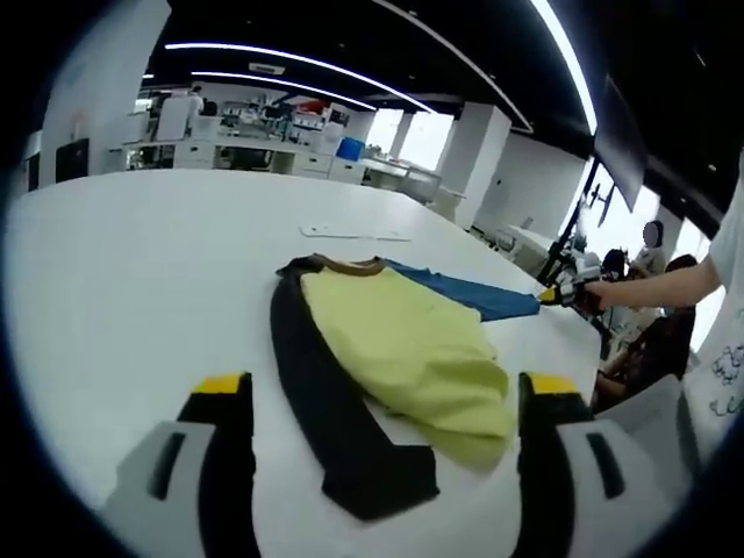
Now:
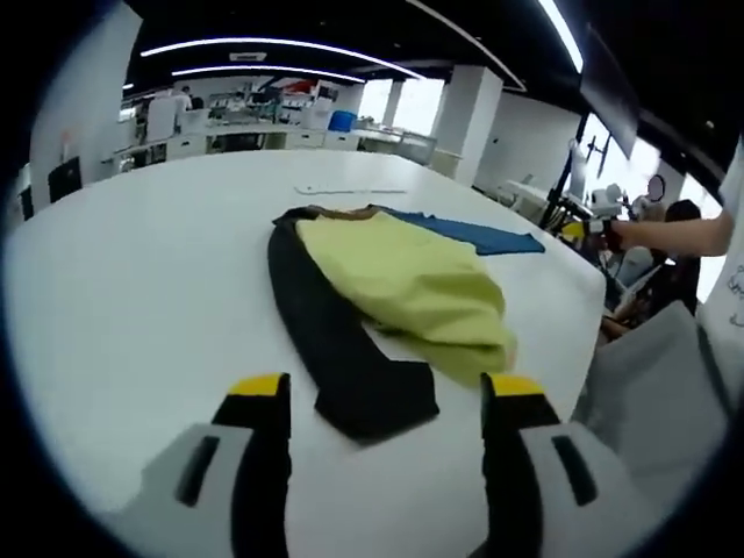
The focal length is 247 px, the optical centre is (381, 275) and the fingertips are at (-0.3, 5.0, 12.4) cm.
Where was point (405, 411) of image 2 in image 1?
[407, 491]
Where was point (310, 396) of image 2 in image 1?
[316, 477]
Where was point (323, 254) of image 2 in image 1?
[330, 324]
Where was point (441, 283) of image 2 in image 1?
[449, 369]
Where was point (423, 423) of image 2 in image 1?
[425, 503]
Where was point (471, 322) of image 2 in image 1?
[476, 412]
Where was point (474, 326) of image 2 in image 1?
[479, 416]
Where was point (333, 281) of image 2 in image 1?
[339, 358]
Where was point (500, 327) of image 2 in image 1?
[503, 415]
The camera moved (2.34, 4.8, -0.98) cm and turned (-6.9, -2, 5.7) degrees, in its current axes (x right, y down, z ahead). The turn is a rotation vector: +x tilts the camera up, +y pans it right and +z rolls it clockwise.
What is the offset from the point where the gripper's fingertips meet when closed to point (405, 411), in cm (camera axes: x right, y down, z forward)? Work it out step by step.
Same point in image 1: (407, 491)
Lens distortion: too large to triangulate
Estimated depth ≈ 16.1 cm
Right of the camera ≈ 1.8 cm
Down from the camera ≈ 10.0 cm
From the fingertips = (right, down, depth) − fingertips = (1.8, 10.0, 16.1) − (-0.3, 5.0, 12.4) = (2.1, 5.0, 3.7) cm
Is that point where the fingertips would close? no
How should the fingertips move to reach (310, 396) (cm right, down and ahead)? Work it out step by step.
Same point in image 1: (316, 477)
Lens distortion: too large to triangulate
Estimated depth ≈ 16.0 cm
Right of the camera ≈ -5.2 cm
Down from the camera ≈ 8.9 cm
From the fingertips = (right, down, depth) − fingertips = (-5.2, 8.9, 16.0) − (-0.3, 5.0, 12.4) = (-4.9, 3.9, 3.6) cm
Is that point where the fingertips would close? no
